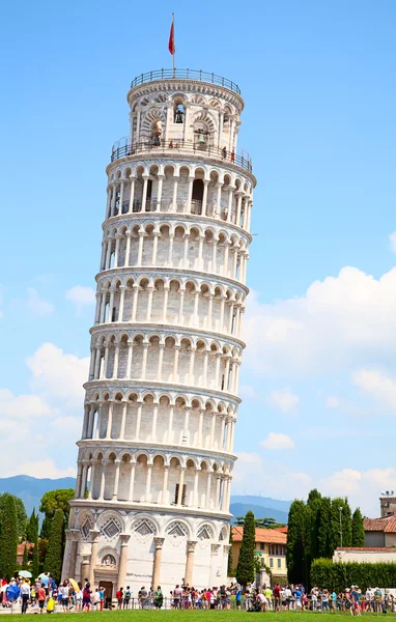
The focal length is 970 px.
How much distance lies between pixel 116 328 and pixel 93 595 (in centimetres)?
2062

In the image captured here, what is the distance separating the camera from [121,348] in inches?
2776

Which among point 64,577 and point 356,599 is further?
point 64,577

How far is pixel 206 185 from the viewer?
72.6m

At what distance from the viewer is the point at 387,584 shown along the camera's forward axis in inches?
2717

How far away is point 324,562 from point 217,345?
58.4 ft

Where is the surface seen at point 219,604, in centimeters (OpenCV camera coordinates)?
(132, 1820, 6034)

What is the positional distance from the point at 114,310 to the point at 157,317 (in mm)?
3879

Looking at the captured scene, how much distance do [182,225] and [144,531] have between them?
21922mm

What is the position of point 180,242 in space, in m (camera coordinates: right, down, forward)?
(-1.26, -5.06, 71.56)

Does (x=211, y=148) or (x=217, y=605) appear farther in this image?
(x=211, y=148)

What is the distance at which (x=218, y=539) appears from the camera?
69062 mm

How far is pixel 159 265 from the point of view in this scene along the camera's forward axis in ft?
232

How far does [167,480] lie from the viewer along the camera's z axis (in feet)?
221

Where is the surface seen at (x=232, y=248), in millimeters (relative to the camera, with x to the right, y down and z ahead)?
(2613, -4718, 73312)

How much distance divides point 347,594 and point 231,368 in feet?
66.7

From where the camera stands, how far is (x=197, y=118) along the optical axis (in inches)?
2948

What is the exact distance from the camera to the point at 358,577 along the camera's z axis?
6931 cm

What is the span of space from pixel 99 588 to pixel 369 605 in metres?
17.7

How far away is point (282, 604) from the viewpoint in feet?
198

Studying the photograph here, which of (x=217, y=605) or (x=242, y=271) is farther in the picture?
(x=242, y=271)
